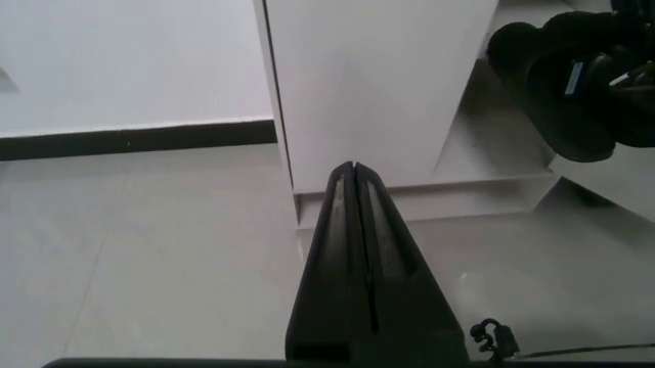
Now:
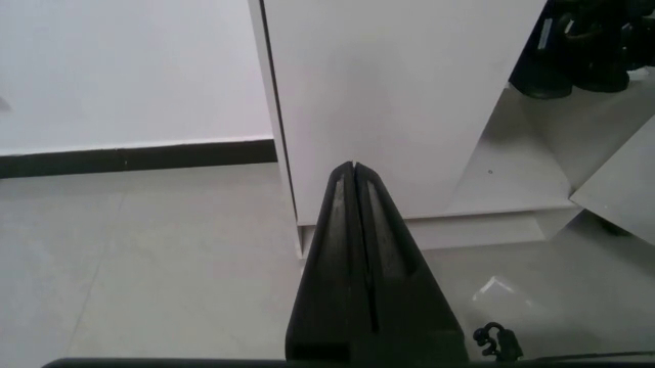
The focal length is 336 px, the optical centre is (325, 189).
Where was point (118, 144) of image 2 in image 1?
[121, 126]
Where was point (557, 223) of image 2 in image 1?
[537, 192]
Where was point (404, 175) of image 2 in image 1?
[392, 141]
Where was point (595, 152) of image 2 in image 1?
hidden
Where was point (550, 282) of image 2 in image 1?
[532, 250]
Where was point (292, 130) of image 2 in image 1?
[288, 95]
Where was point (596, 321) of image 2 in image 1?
[574, 283]
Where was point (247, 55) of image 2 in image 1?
[244, 37]
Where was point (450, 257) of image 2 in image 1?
[439, 228]
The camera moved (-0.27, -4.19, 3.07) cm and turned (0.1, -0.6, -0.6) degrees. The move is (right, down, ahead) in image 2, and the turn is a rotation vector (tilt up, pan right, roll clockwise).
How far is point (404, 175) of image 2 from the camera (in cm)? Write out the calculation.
Same point in image 1: (392, 141)
Lens distortion: small
Corrected for the turn = (392, 141) rotated by (-0.1, 0.6, 0.6) degrees = (396, 142)
Disparity in y = 142 - 175 = -33 px
Pixels from centre = 142 - 189 = -47 px
Depth = (focal length * move down - pixels from centre * move ahead) / disparity = (336 * (-4.19) - (-47) * 3.07) / (-33) = (-1407.84 - (-144.29)) / (-33) = -1263.55 / (-33) = 38.3 cm
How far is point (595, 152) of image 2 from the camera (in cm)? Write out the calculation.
Same point in image 1: hidden, so can't triangulate
Estimated depth ≈ 42.5 cm
